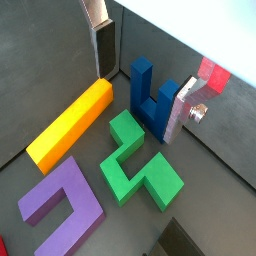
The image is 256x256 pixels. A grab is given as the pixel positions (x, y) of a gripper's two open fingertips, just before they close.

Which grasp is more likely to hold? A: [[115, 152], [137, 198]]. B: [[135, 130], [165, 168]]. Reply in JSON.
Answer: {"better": "A", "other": "too_narrow"}

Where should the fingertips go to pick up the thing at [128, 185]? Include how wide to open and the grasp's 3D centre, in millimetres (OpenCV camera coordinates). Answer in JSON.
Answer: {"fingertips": [[104, 193], [127, 172]], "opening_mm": 51, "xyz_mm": [-16, 74, 287]}

